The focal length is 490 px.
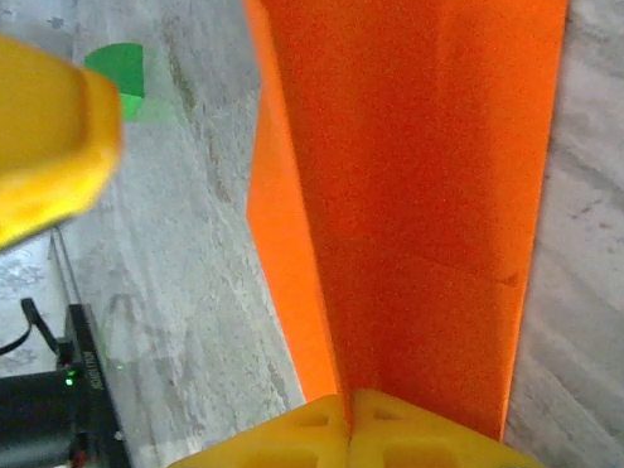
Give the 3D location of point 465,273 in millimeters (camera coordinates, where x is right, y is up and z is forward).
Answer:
(26, -7, 83)

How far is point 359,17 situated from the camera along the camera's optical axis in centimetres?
10.0

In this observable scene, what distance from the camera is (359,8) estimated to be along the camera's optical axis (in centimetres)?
9.9

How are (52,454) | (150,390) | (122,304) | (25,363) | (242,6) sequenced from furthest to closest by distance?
(25,363), (52,454), (122,304), (150,390), (242,6)

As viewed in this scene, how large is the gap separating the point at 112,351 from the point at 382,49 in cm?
28.0

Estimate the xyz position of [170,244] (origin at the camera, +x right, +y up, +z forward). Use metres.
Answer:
(-0.062, -0.004, 0.223)

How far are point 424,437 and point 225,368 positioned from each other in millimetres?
110

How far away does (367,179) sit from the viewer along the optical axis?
9.9 centimetres

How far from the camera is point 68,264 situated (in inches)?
19.12

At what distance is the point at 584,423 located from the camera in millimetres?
66

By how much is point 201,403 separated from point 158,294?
0.068 m

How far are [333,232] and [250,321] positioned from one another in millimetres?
64

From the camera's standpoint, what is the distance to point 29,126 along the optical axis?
0.077 m

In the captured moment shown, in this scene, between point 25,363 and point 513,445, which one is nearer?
point 513,445

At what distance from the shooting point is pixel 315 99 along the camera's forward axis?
104mm

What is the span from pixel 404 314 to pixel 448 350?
0.011m

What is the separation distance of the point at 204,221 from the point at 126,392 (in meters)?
0.149

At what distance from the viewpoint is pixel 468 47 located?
0.082 meters

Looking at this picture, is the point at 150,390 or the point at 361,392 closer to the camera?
the point at 361,392

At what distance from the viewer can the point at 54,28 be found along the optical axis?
1.675 ft

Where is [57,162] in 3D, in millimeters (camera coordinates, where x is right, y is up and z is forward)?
(-40, 11, 80)

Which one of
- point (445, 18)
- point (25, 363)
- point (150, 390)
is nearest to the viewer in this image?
point (445, 18)

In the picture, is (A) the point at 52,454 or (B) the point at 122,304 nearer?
(B) the point at 122,304
